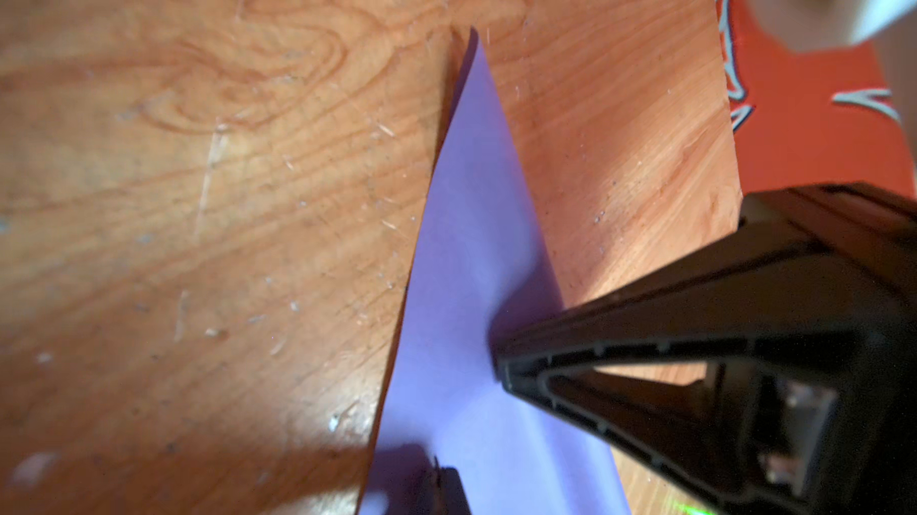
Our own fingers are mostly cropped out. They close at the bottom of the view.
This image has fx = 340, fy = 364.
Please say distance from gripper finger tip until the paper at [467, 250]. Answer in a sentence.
Distance from the claw tips to the paper at [467, 250] is estimated at 6.5 centimetres.
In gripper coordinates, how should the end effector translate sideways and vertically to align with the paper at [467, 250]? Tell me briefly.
You'd move 1.0 centimetres to the right and 5.2 centimetres up.
